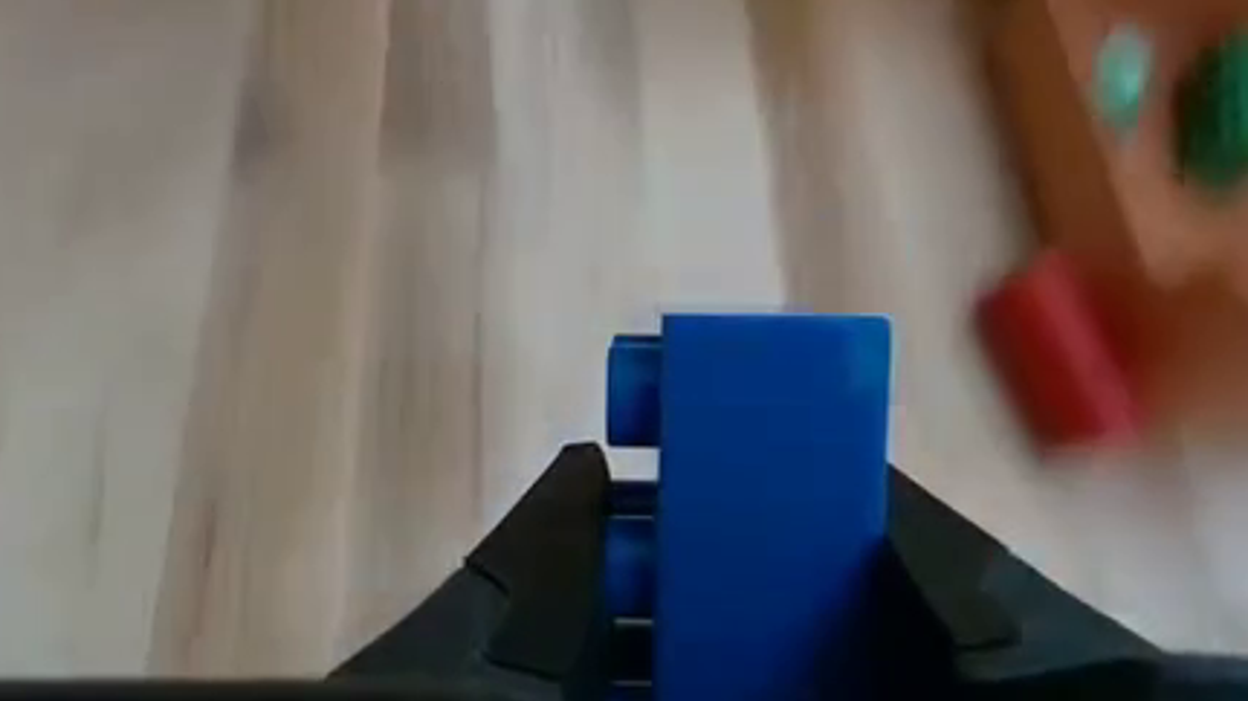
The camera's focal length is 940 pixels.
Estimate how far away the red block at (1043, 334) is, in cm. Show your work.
Actual span ≈ 5.7 cm
Edge pixels: (1014, 276), (1098, 444)
Span in the image = √((1098 - 1014)² + (444 - 276)²) = 188 px
Depth = focal length · actual span / span in the image = 940 · 5.7 / 188 = 28.5 cm
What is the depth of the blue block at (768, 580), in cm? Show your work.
Actual span ≈ 1.8 cm
Edge pixels: (655, 580), (875, 580)
Span in the image = 875 - 655 = 220 px
Depth = focal length · actual span / span in the image = 940 · 1.8 / 220 = 7.7 cm
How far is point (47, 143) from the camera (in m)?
0.269
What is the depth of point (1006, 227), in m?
0.338
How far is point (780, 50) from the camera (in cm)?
35.4
